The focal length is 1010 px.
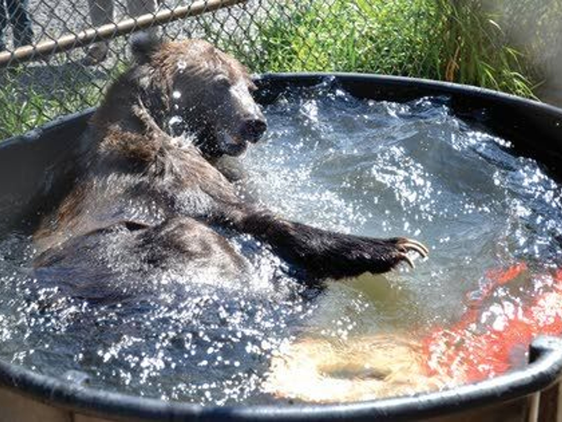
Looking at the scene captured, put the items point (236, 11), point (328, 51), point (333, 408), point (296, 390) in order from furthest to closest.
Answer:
point (236, 11) → point (328, 51) → point (296, 390) → point (333, 408)

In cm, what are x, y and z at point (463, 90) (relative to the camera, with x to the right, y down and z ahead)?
(105, -69, 582)

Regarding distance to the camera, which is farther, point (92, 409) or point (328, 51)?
point (328, 51)

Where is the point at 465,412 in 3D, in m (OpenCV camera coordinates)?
(0.48, 0.53, 2.67)

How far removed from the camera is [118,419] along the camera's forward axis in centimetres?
264

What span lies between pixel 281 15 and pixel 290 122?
91.1 inches

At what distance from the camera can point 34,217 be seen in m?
4.95

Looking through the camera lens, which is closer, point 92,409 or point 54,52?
point 92,409

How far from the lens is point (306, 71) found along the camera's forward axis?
23.6ft

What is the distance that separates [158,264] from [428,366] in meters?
1.16

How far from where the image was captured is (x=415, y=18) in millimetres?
7746

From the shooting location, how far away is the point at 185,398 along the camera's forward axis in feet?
11.2

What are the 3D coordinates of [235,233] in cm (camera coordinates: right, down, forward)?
(-21, 10, 453)

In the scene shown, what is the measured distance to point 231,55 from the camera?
22.7 feet

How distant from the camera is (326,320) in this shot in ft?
13.2

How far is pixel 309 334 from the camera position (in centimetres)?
389

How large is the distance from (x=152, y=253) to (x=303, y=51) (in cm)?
400

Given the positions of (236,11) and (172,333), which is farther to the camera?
(236,11)

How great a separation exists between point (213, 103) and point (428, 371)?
2.37 m

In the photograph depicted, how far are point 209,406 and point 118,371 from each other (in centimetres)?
103

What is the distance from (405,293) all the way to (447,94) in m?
1.94

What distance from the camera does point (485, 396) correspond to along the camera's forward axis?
266 cm

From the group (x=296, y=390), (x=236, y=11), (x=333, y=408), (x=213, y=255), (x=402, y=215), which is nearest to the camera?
(x=333, y=408)
